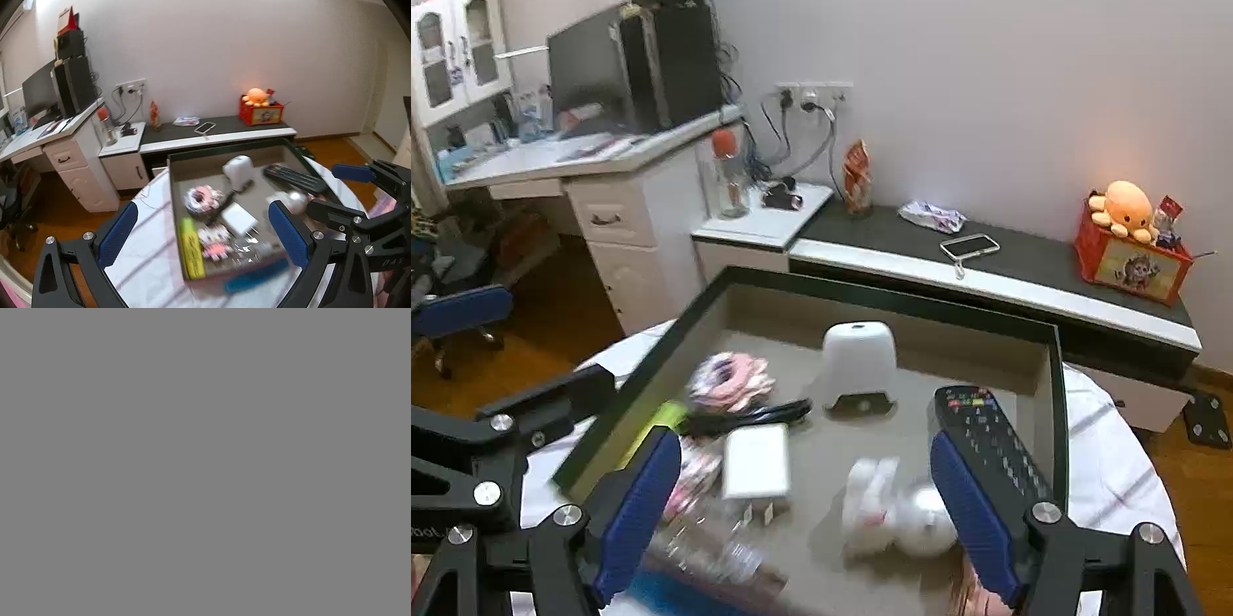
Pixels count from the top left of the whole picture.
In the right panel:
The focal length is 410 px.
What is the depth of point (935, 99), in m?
0.967
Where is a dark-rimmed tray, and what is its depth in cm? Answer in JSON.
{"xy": [879, 299], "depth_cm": 31.4}
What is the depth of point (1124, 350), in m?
0.804
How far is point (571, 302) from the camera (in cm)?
166.9
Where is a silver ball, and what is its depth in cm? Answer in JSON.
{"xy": [924, 520], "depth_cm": 18.3}
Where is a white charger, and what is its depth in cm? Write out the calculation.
Pixel: (757, 460)
Edges: (722, 472), (789, 472)
Size in pixels = 789 - 722 = 67 px
Real size ≈ 4.0 cm
Distance from the camera = focal length × real size / size in pixels = 410 × 4.0 / 67 = 24.5 cm
